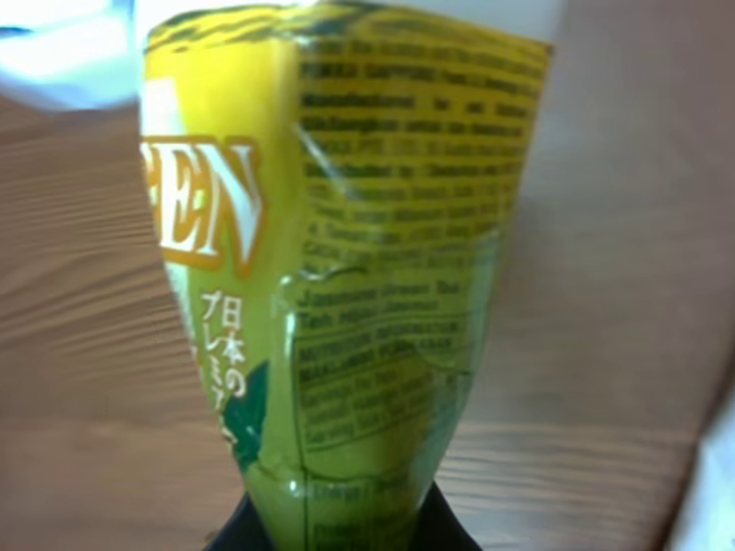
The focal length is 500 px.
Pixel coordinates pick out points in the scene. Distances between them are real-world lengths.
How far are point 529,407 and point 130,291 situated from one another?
0.850ft

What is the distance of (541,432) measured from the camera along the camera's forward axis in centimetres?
27.5

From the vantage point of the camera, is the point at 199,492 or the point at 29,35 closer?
the point at 29,35

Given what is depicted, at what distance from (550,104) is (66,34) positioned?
0.245 metres

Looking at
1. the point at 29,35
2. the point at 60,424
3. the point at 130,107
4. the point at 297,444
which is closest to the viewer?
the point at 297,444

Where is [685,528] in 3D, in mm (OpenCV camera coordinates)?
(164, 131, 264)

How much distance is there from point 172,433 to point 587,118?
12.45 inches

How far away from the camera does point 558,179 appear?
256 mm

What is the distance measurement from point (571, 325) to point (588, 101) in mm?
113

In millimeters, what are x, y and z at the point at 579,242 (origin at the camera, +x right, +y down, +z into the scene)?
(108, -17, 258)

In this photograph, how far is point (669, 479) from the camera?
263mm

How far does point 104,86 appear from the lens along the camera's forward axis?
0.907 feet

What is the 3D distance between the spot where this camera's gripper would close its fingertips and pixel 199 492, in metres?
0.287

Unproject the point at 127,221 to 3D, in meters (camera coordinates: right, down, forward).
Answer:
(-0.158, -0.036, 0.318)

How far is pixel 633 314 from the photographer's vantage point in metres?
0.257

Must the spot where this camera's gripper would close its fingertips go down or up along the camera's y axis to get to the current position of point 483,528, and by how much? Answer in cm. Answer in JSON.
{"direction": "down", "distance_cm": 11.2}

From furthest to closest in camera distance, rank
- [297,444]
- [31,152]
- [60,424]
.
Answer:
[60,424] → [31,152] → [297,444]

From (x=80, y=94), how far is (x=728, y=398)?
38.5 centimetres

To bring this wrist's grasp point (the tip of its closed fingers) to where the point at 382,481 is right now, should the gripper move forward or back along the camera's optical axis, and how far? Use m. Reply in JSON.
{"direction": "back", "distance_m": 0.034}

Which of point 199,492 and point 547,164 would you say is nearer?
point 547,164

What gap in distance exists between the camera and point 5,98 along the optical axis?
328mm

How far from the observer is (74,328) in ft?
1.118

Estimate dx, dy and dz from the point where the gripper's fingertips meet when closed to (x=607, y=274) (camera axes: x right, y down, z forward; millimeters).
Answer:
(126, -35, 162)

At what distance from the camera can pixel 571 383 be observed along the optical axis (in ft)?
0.879

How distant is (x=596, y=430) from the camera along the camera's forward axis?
0.268m

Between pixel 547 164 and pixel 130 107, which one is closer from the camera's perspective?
pixel 547 164

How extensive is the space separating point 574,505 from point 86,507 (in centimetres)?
33.8
